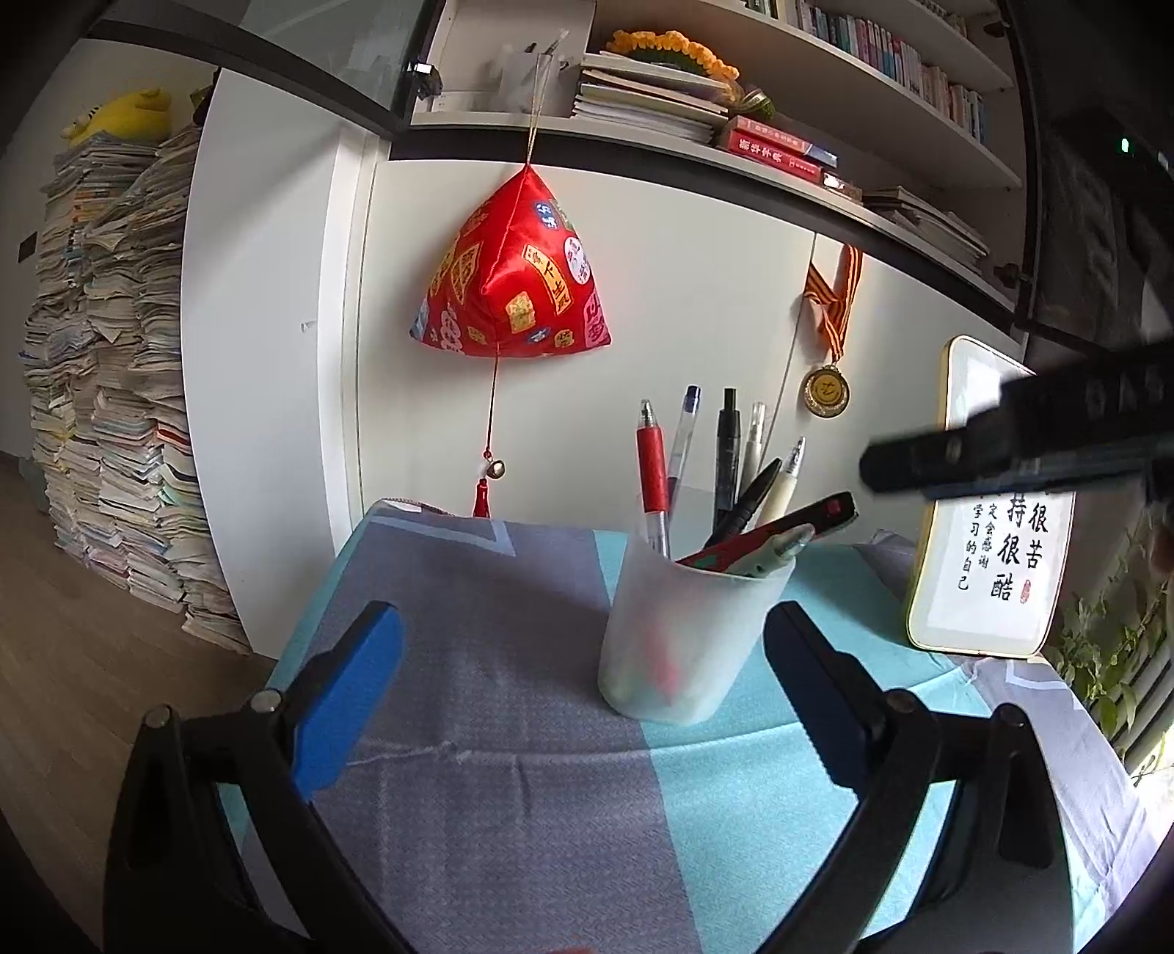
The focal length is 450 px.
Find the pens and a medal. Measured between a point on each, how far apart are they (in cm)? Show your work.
Pens: pixel (726, 470), depth ≈ 19.6 cm
Medal: pixel (827, 392), depth ≈ 51.1 cm
Difference in the image plane ≈ 26.5 cm
Depth difference = 51.1 - 19.6 = 31.5 cm
Total distance = √(difference in the image plane² + depth difference²) = √(26.5² + 31.5²) = 41.2 cm
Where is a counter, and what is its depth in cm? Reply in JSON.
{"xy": [475, 807], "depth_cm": 13.6}
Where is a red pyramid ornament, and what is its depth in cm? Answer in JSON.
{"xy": [514, 286], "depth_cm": 30.7}
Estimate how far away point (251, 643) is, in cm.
58.7
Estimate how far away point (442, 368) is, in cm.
48.2
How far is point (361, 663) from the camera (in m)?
0.083
